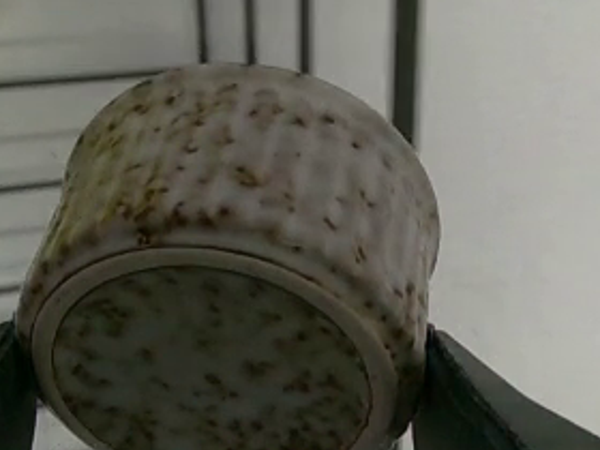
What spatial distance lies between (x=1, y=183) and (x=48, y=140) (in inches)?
0.79

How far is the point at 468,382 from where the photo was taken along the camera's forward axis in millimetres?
115

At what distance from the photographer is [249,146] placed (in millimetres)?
121

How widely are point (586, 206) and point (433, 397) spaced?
0.26 meters

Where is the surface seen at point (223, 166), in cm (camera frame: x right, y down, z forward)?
(-1.1, -0.8, 11.8)

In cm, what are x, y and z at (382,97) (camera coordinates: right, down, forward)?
(3.0, -4.6, 30.9)

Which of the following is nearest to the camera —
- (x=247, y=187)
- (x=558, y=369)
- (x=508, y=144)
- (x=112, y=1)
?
(x=247, y=187)

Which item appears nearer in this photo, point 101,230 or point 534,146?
point 101,230

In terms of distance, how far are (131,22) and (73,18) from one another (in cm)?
1.8

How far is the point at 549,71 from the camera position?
334 mm

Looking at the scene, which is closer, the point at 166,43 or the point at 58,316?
the point at 58,316

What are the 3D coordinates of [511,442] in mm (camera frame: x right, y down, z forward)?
(23, 24, 94)

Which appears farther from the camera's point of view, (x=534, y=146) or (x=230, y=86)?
(x=534, y=146)

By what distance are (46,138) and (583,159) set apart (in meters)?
0.22

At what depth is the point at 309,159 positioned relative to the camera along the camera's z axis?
0.12 meters

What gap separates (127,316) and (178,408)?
0.02 m

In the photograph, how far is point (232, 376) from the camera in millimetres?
126

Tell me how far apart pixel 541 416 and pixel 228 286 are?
0.144 feet

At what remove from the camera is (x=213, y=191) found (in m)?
0.11

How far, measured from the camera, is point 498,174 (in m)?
0.34

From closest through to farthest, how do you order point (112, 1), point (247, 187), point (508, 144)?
point (247, 187) → point (112, 1) → point (508, 144)

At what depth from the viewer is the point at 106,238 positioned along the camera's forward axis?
0.378ft

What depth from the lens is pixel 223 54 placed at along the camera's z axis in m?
0.28
